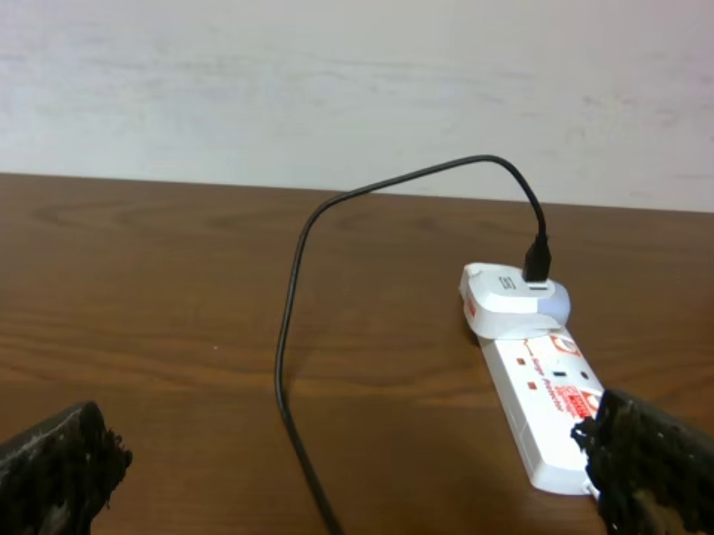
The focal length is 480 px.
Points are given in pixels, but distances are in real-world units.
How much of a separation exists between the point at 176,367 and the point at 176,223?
220 mm

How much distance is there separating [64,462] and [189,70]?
552 millimetres

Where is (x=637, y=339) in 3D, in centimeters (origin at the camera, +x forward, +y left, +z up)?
(39.1, -22.3, -5.7)

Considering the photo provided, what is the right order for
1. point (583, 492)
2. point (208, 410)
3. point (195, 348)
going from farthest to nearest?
point (195, 348) > point (208, 410) > point (583, 492)

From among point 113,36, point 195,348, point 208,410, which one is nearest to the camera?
point 208,410

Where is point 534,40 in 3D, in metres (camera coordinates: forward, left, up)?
(0.539, -0.197, 0.252)

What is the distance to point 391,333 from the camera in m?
0.372

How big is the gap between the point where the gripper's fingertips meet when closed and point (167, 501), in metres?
0.196

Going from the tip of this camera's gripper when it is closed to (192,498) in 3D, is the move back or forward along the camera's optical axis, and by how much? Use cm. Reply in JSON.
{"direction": "forward", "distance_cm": 15.1}

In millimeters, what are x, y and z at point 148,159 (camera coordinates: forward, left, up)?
(596, 263, 136)

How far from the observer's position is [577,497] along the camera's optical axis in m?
0.265

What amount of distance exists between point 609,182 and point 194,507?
1.990ft

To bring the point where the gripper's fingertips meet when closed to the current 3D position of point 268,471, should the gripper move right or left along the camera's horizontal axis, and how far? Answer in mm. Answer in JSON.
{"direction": "left", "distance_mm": 45}

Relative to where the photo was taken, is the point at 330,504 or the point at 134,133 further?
the point at 134,133

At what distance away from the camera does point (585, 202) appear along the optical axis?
0.644 m

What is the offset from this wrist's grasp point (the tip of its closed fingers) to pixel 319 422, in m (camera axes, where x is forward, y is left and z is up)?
(0.200, 0.020, -0.061)

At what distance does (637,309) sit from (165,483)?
393 mm

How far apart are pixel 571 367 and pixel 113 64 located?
55.7cm

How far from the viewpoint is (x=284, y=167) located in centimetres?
60.8

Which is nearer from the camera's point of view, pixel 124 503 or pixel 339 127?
pixel 124 503

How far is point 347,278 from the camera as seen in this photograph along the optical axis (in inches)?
17.05

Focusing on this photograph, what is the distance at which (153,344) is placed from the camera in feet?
1.129

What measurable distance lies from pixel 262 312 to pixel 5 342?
184mm

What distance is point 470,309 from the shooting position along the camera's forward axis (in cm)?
34.8

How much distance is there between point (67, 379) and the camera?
0.309 metres

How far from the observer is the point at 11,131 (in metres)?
0.568

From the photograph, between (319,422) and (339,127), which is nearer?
(319,422)
